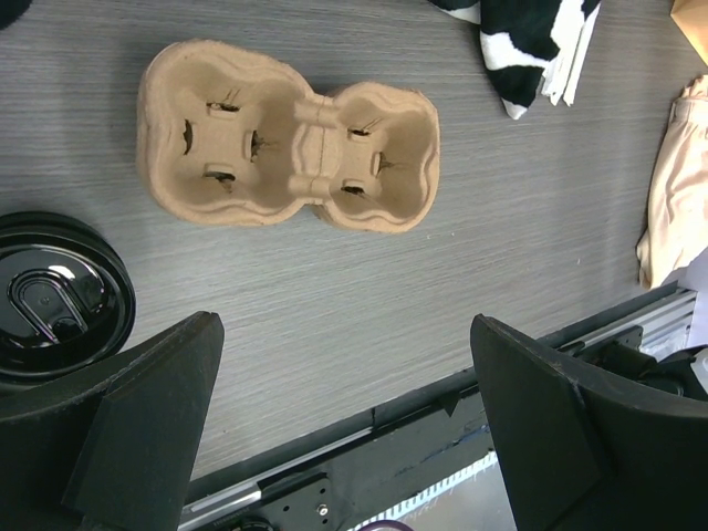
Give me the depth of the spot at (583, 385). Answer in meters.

The distance between the lens and the spot at (583, 385) is 0.083 meters.

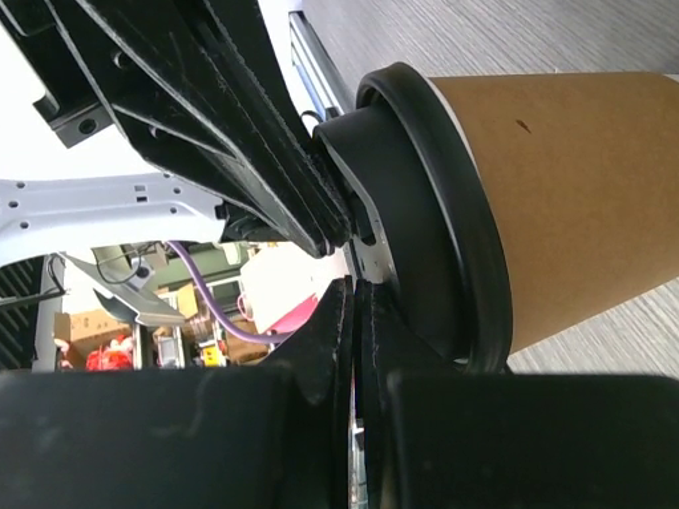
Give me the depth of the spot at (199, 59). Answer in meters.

The distance between the lens and the spot at (199, 59) is 0.132 meters.

